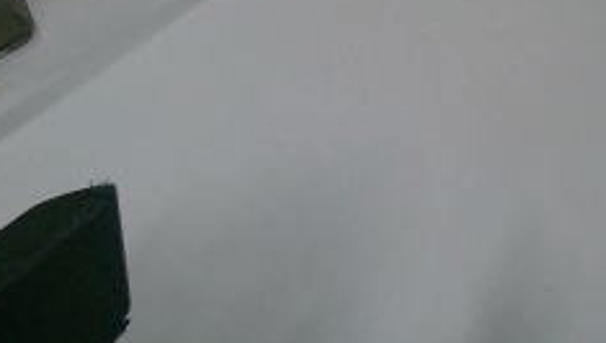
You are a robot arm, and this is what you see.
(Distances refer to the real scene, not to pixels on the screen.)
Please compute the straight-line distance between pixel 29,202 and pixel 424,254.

Roughly 11.0 cm

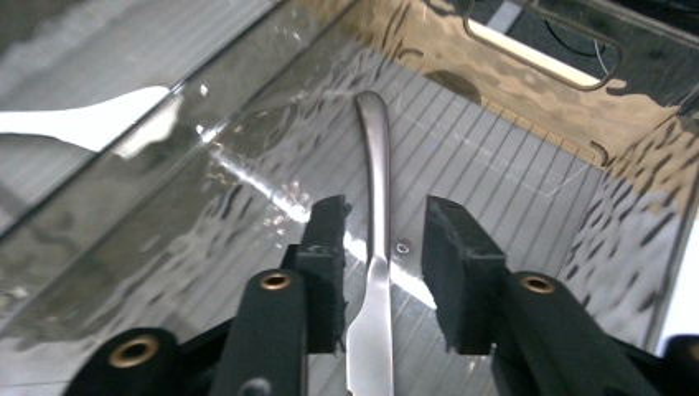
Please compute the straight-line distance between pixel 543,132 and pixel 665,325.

Roughly 14.0 cm

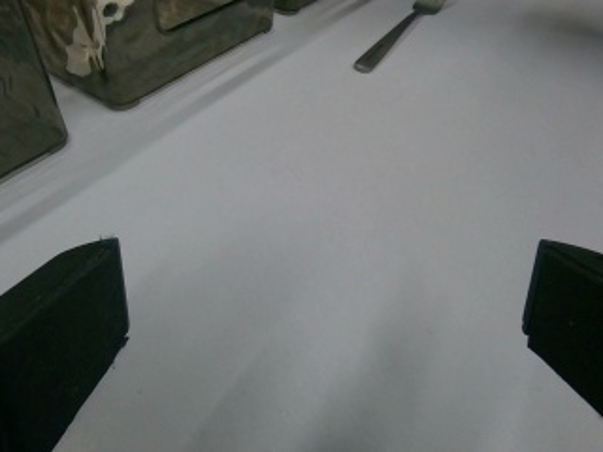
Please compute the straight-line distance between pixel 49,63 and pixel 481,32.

Roughly 32.7 cm

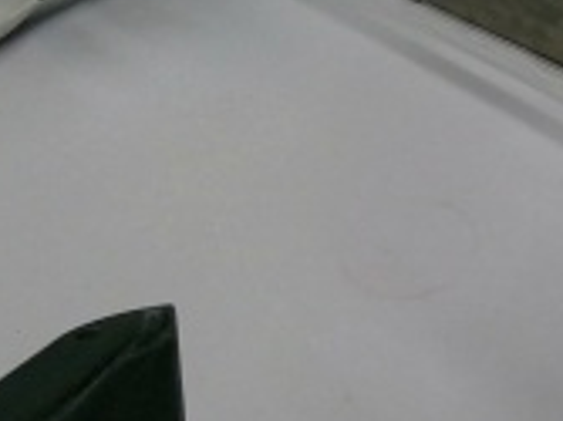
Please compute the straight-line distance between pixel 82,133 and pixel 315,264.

Roughly 12.0 cm

